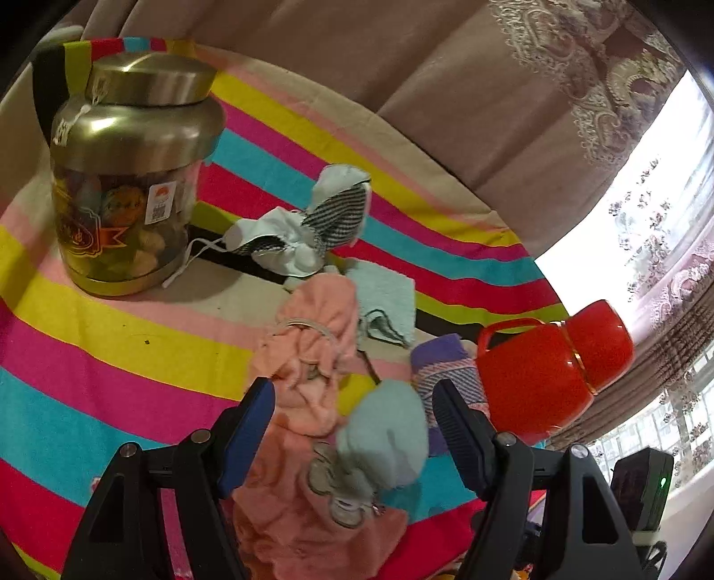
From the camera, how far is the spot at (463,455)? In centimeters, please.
7.6 centimeters.
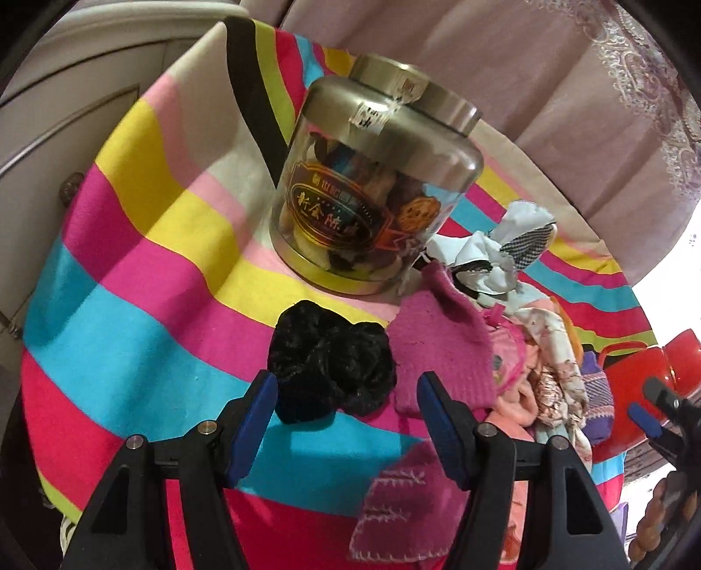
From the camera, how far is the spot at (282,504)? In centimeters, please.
11.7 centimeters.
